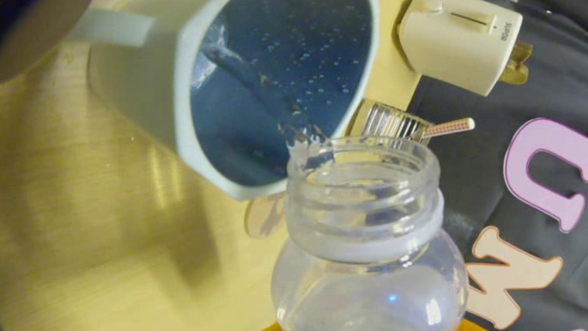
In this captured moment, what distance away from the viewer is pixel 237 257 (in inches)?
12.25

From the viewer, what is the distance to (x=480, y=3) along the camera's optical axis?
260 millimetres

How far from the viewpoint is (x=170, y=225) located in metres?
0.21

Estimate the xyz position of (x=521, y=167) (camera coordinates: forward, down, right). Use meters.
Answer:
(0.580, -0.016, 0.603)

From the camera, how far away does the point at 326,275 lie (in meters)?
0.08

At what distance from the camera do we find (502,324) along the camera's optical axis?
583 mm

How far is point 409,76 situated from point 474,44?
0.22 metres

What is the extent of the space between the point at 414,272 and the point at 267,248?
0.31 meters

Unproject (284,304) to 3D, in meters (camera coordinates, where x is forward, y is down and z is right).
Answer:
(0.084, 0.052, -0.006)

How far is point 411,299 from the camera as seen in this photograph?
0.224 ft

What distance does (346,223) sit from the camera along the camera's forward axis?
6.9 cm

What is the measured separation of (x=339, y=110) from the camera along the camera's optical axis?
9.2cm

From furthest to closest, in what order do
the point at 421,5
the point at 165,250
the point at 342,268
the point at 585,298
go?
the point at 585,298, the point at 421,5, the point at 165,250, the point at 342,268

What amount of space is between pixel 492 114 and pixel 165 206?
2.575ft

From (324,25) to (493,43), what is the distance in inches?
12.28

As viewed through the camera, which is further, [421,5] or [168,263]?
[421,5]

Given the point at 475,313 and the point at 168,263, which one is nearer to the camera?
the point at 168,263
